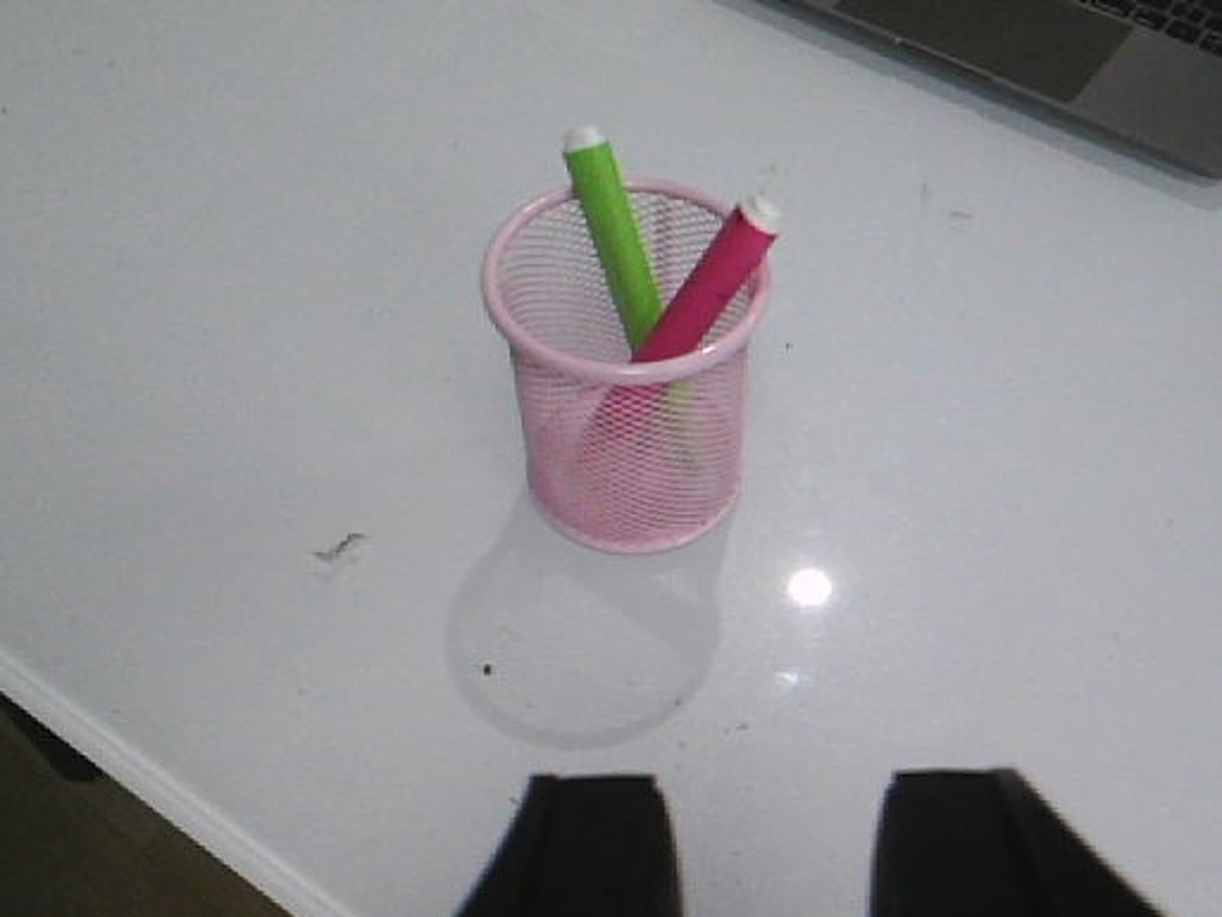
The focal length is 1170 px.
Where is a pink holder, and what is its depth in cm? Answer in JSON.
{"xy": [637, 446], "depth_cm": 37.5}
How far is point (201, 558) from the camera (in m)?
0.41
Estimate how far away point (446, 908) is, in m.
0.35
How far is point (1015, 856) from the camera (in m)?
0.10
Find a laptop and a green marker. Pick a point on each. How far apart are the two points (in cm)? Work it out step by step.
Laptop: pixel (1175, 77), depth ≈ 58.9 cm
Green marker: pixel (589, 153), depth ≈ 36.1 cm
Difference across the image ≈ 28.5 cm
Depth difference = 58.9 - 36.1 = 22.8 cm
Straight-line distance = sqrt(difference across the image^2 + depth difference^2) = sqrt(28.5^2 + 22.8^2) = 36.5 cm
